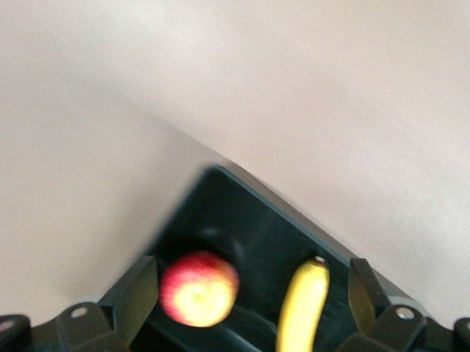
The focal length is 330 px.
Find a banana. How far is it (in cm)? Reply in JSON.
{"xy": [301, 309], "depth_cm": 34.5}
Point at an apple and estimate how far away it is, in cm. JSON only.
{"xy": [200, 283], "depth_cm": 32.4}
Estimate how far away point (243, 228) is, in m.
0.389
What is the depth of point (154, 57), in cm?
37.0
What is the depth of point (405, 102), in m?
0.371
